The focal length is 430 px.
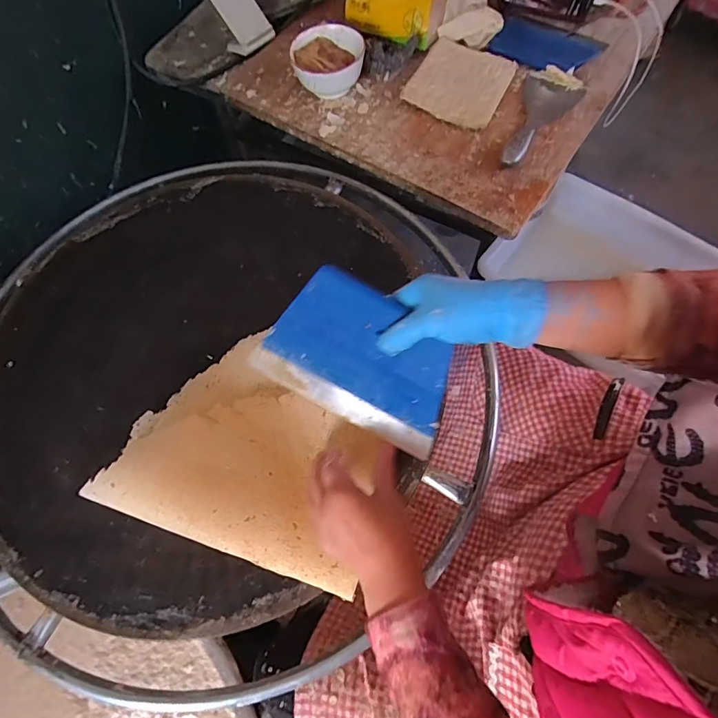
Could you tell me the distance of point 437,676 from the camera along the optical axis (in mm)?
294

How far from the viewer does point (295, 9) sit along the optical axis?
2.682ft

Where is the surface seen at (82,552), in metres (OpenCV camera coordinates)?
(-0.292, 0.204, 0.454)

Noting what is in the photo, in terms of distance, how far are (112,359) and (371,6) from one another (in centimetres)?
71.6

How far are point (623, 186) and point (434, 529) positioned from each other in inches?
46.77

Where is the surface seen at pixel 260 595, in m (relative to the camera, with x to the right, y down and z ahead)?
(-0.099, 0.238, 0.433)

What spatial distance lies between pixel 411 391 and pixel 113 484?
0.30 metres

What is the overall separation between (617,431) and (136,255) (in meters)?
0.67

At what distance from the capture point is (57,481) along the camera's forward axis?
485 millimetres

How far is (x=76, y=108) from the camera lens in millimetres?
844

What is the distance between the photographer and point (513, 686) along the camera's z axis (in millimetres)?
390

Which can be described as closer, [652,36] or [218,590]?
[218,590]

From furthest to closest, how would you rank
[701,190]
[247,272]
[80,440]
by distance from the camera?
[701,190], [247,272], [80,440]

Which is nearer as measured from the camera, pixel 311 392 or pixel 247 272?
pixel 311 392

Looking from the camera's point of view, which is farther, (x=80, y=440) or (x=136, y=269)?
(x=136, y=269)

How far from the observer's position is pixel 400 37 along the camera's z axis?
2.470 feet

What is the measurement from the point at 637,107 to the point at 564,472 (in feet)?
4.91

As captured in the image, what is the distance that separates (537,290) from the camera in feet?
1.17

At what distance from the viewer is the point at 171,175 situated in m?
0.71

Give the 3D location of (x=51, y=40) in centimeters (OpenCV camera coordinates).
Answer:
(-53.4, -55.3, 74.8)

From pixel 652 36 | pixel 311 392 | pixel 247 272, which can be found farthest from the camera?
pixel 652 36

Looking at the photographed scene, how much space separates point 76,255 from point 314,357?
0.42m

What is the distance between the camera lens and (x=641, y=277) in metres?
0.36
